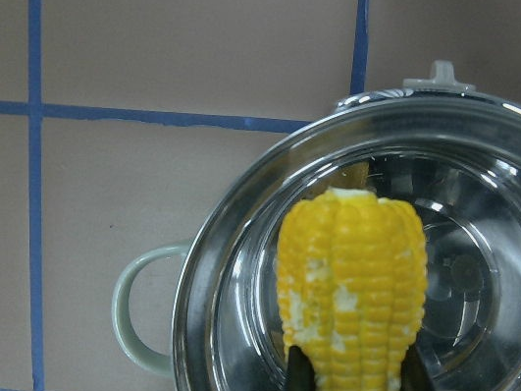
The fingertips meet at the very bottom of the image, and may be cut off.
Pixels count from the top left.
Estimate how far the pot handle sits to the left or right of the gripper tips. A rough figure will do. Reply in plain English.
10 cm to the left, roughly.
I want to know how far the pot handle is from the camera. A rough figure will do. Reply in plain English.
Roughly 24 cm.
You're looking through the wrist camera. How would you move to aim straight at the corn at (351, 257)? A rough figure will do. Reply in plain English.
0 cm to the left and 4 cm up, roughly.
